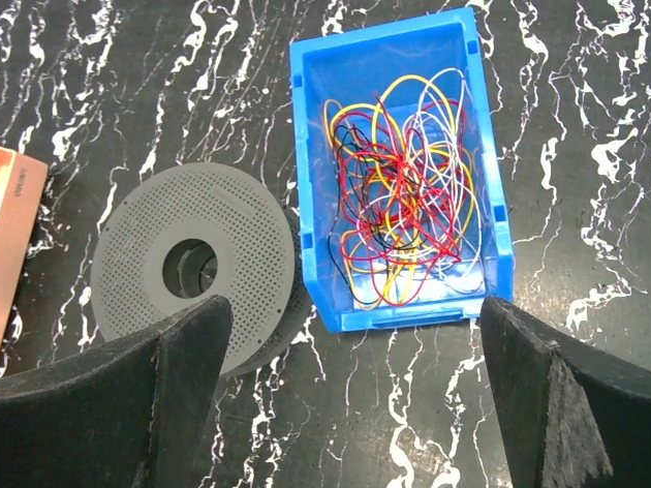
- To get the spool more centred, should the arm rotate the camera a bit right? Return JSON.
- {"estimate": "no"}
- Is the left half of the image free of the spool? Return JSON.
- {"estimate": "no"}
